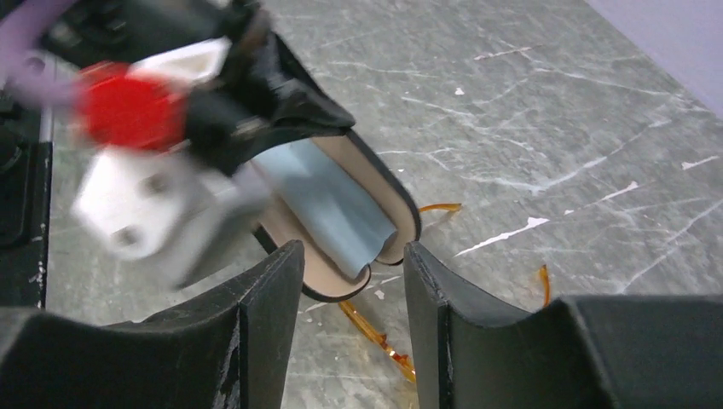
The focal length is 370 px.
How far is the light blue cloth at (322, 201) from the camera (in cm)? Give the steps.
Actual span ≈ 4.7 cm
Edge pixels: (301, 222), (349, 176)
Apparent span = √((349 - 301)² + (222 - 176)²) = 66 px
Distance from the camera = focal length × actual span / apparent span = 370 × 4.7 / 66 = 26.3 cm
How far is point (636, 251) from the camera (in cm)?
33.5
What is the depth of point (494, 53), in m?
0.471
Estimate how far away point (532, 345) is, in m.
0.042
